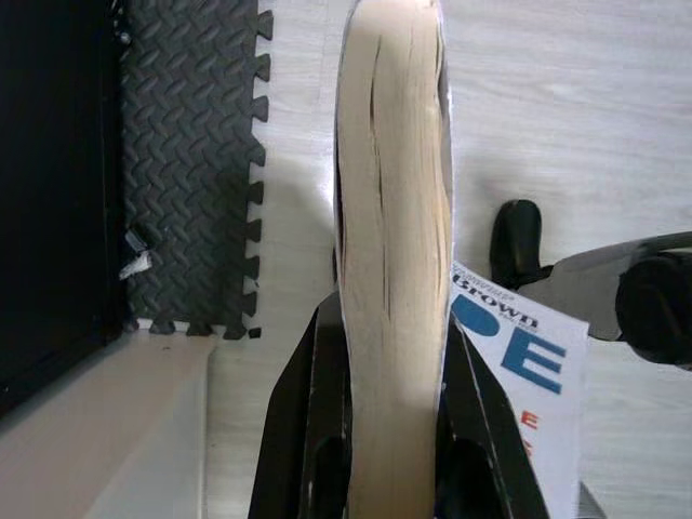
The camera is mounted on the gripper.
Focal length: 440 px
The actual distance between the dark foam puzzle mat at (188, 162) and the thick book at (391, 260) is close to five hundred ninety-two millimetres.
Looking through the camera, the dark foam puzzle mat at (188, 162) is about five hundred ninety-nine millimetres away.
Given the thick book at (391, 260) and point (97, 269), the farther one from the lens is point (97, 269).
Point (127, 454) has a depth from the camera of three hundred sixty-five millimetres.
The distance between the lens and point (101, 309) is five hundred forty-eight millimetres.
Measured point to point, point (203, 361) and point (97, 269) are one hundred seventy-five millimetres apart.
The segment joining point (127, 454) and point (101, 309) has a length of two hundred forty-two millimetres.
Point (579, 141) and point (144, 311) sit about six hundred sixty-four millimetres from each other.
